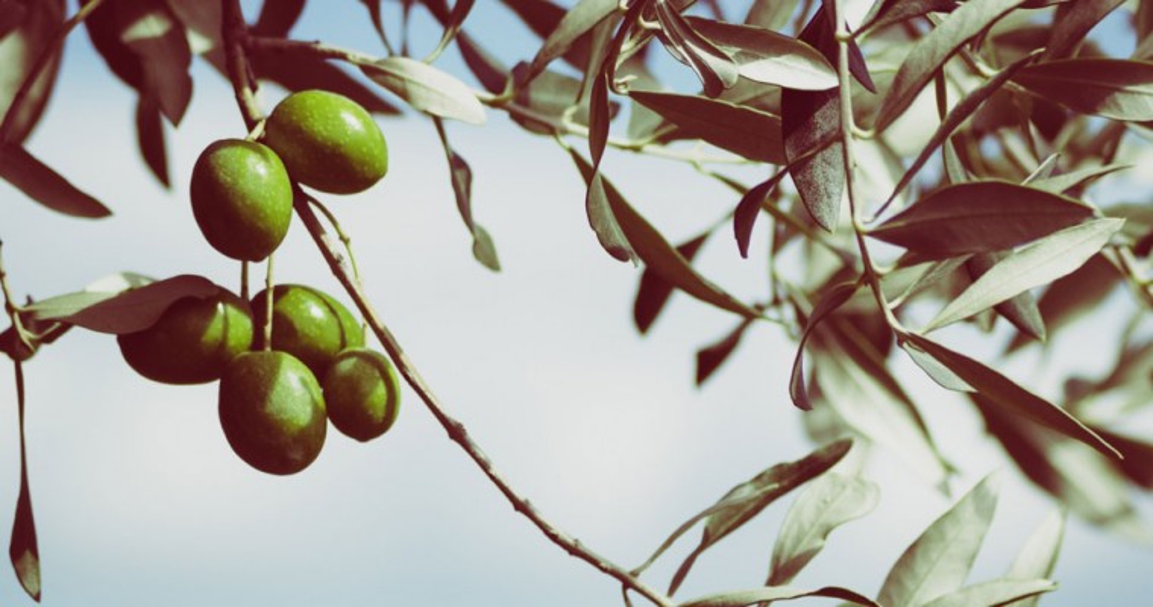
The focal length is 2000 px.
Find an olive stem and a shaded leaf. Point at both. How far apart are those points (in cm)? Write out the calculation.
Olive stem: pixel (267, 302), depth ≈ 34.6 cm
Shaded leaf: pixel (23, 515), depth ≈ 34.9 cm
Difference across the image ≈ 5.7 cm
Depth difference = 34.9 - 34.6 = 0.3 cm
Distance = sqrt(difference across the image^2 + depth difference^2) = sqrt(5.7^2 + 0.3^2) = 5.7 cm
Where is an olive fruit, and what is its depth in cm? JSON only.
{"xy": [190, 340], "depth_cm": 33.8}
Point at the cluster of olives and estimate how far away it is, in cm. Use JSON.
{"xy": [301, 316], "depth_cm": 35.0}
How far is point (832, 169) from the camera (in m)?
0.293
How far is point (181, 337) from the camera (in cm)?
33.8
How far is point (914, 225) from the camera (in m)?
0.291
